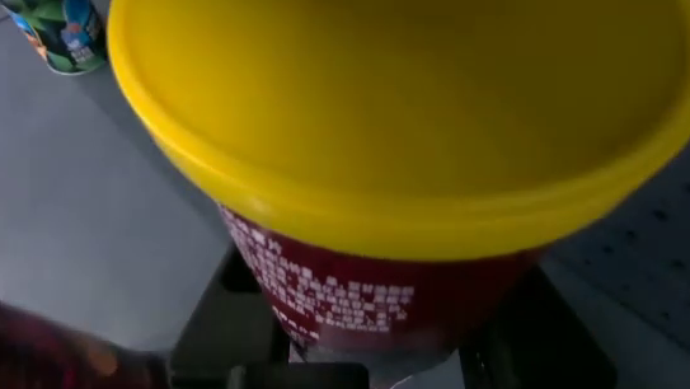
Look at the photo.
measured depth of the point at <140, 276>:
11.2 in
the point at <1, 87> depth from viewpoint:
15.1 in
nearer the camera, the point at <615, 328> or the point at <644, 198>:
The point at <644, 198>
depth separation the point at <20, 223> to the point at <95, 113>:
2.4 in
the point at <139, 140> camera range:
13.7 in
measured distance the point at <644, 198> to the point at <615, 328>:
4.0 in
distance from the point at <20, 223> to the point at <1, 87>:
6.6 in
